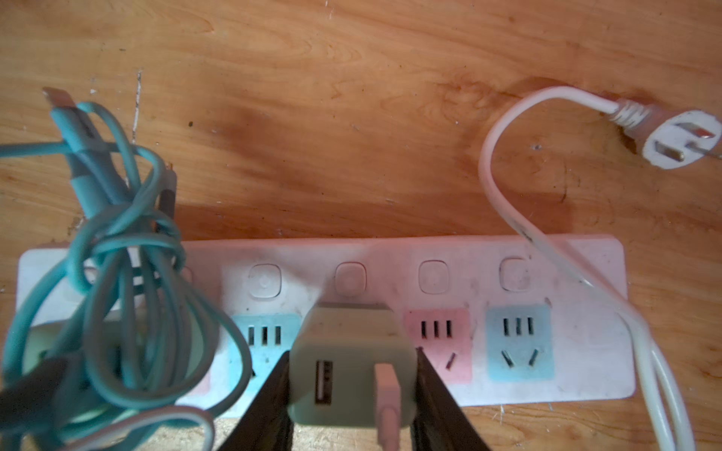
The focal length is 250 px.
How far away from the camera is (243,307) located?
119 mm

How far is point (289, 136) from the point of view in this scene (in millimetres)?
159

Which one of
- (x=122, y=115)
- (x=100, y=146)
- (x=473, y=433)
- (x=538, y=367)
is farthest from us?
(x=122, y=115)

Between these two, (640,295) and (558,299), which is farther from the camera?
(640,295)

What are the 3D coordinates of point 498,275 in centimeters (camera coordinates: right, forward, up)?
(7.2, 12.4, -2.7)

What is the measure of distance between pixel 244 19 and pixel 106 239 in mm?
150

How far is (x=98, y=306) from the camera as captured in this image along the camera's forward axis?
7.0 centimetres

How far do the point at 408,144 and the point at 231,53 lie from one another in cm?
12.4

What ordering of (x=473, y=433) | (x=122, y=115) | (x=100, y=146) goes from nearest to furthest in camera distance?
1. (x=473, y=433)
2. (x=100, y=146)
3. (x=122, y=115)

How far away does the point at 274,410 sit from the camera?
0.07 m

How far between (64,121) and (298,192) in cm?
9.7

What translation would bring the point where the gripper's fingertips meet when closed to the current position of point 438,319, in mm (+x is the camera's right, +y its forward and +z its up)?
(42, 27, 5)

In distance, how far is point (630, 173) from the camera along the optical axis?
0.554 feet

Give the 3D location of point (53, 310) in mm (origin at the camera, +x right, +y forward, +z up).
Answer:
(-137, 116, -40)

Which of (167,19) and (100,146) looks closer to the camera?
(100,146)

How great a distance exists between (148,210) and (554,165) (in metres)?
0.22

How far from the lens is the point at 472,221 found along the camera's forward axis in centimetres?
16.2

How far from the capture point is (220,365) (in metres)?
0.12

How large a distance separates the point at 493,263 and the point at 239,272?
12.3 centimetres

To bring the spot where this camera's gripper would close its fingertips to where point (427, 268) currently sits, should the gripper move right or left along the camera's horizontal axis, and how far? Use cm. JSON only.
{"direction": "right", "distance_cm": 3.8}

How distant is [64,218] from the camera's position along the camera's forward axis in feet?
0.49

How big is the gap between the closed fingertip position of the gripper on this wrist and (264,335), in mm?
47

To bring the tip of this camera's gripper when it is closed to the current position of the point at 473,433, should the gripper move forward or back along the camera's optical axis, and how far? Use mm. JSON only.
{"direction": "back", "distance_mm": 36}

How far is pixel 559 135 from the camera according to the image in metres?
0.17

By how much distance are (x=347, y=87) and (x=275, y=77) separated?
0.05 metres

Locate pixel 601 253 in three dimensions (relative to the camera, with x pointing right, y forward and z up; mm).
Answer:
(126, 128, -17)

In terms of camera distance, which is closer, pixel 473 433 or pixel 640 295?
pixel 473 433
